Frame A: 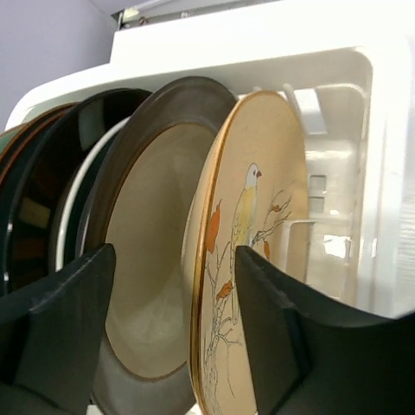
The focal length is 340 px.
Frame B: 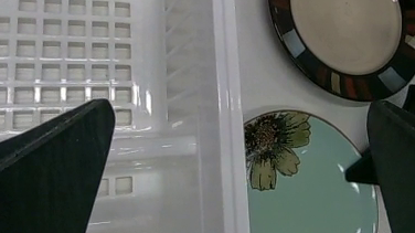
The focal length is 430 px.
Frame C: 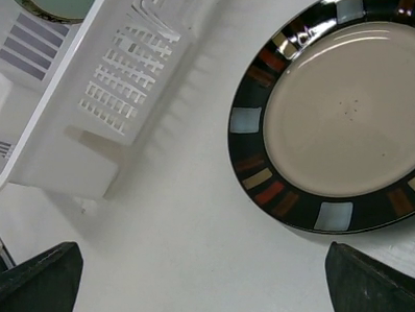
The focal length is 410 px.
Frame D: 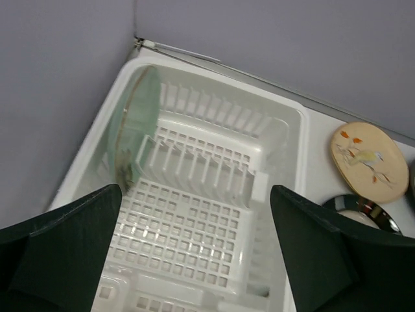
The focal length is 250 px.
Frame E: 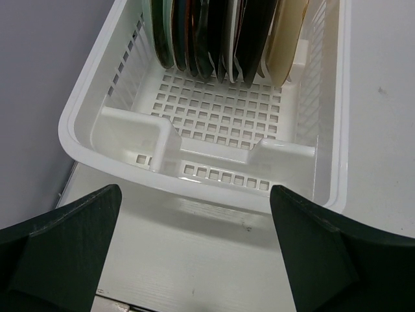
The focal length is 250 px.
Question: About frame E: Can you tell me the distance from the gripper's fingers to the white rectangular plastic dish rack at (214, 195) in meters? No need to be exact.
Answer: Estimated at 0.11 m.

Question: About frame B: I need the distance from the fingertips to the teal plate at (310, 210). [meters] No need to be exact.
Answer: roughly 0.33 m

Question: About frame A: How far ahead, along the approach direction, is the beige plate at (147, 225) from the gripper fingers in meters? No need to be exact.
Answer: Roughly 0.02 m.

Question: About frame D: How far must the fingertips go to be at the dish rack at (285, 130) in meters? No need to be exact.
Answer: That's about 0.35 m.

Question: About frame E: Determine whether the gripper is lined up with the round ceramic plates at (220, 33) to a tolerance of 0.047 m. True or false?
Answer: true

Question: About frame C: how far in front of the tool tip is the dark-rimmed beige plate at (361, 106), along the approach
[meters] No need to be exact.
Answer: It's 0.20 m.

